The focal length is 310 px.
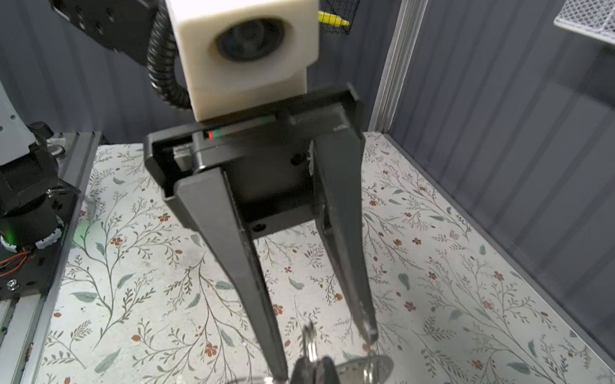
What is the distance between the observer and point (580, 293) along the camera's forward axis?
0.49 m

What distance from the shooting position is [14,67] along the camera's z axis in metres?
0.61

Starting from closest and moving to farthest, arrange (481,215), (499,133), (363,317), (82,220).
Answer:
1. (363,317)
2. (82,220)
3. (499,133)
4. (481,215)

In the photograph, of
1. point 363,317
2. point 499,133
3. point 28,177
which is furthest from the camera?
point 499,133

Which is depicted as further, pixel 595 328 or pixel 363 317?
pixel 595 328

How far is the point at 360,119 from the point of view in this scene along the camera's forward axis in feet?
0.50

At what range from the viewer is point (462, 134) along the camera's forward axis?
682mm

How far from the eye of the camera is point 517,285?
516mm

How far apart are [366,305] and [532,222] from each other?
587mm

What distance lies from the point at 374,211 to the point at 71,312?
1.640ft

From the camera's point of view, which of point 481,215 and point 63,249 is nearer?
point 63,249

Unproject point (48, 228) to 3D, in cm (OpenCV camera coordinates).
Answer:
(-37.4, 5.0, 45.3)

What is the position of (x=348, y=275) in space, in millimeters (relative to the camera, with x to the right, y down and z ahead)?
(16, 31, 121)

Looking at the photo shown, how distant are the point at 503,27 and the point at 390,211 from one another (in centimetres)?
38.8

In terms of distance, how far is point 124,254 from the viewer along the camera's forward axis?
0.47 m

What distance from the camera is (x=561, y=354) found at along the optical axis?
426mm

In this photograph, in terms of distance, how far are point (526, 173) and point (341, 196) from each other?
22.84 inches

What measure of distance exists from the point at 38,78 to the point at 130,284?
48.6 cm

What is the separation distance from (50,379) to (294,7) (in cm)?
44.3

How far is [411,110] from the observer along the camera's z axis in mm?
833

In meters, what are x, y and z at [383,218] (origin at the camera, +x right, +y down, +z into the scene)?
(0.151, 0.049, 0.606)

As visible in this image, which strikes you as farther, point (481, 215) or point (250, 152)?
point (481, 215)

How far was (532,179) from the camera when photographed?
0.55 meters
